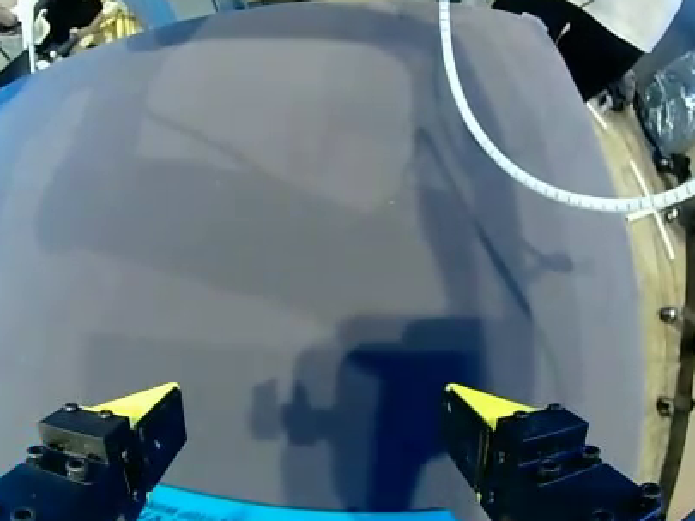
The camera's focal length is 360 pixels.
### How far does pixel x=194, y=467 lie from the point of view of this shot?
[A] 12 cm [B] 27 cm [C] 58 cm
B

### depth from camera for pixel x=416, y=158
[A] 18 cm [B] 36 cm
B

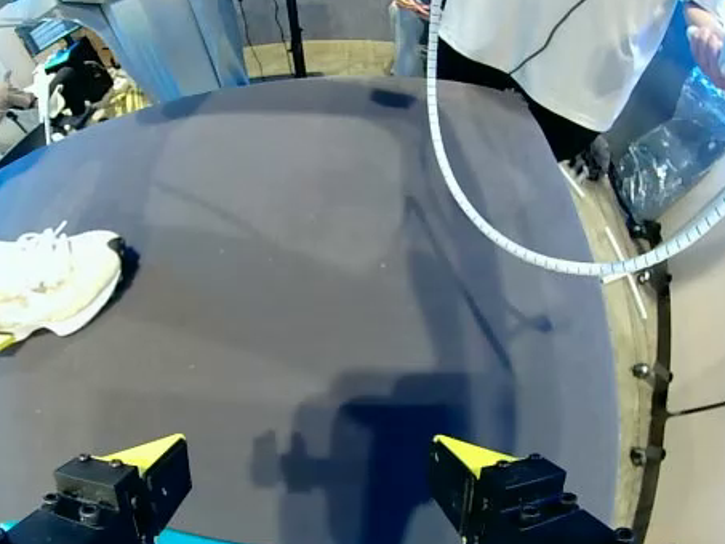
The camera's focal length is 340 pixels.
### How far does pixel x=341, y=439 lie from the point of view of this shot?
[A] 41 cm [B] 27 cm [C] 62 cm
B

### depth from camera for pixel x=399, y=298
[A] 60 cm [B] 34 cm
B

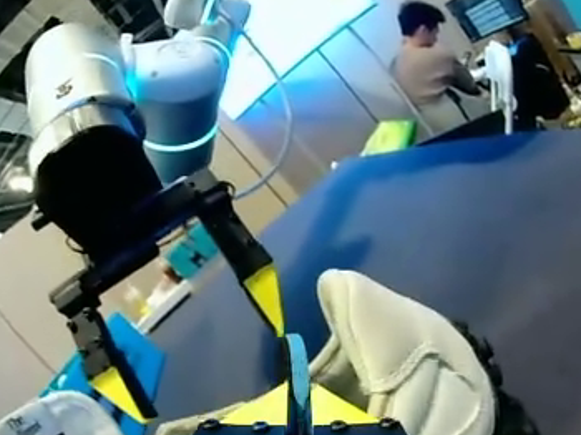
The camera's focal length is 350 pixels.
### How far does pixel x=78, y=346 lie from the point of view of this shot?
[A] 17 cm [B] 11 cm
A

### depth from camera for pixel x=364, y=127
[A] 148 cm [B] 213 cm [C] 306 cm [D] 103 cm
B

